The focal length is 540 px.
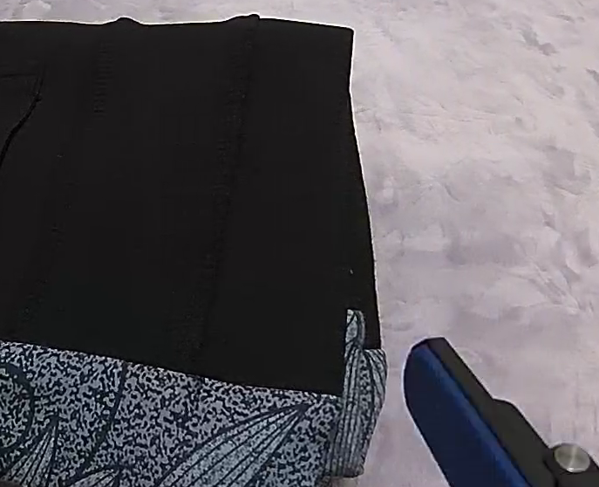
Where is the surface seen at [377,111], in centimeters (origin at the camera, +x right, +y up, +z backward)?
(4.4, 7.0, -28.2)

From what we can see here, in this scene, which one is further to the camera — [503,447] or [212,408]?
[212,408]

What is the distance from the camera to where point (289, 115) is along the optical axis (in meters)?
0.19

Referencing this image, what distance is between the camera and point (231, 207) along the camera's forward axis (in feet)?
0.55

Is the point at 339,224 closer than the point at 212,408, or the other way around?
the point at 212,408

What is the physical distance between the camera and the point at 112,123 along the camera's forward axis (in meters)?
0.17

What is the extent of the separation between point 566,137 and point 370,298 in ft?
0.73

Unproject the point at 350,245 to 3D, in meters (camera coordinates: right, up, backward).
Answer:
(0.017, -0.001, -0.177)

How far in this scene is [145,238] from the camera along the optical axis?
15.5 centimetres

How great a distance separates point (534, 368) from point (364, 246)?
0.10 meters

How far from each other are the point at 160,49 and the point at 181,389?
0.429 ft

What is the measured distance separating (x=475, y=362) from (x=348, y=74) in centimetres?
12.5

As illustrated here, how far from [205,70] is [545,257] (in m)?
0.18

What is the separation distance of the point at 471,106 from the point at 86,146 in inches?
8.99

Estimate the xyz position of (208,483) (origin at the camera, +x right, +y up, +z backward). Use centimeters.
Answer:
(-2.0, -6.1, -12.5)

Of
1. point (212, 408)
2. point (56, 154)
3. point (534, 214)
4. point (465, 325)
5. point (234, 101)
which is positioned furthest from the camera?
point (534, 214)

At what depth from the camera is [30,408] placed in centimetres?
12.5

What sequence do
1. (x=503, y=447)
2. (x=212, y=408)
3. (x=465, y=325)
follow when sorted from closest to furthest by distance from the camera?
(x=503, y=447) < (x=212, y=408) < (x=465, y=325)

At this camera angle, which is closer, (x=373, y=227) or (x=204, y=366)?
(x=204, y=366)

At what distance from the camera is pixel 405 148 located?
26.8 cm

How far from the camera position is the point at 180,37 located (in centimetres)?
19.9

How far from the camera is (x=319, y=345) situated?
15.1 centimetres

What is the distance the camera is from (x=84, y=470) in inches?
4.90
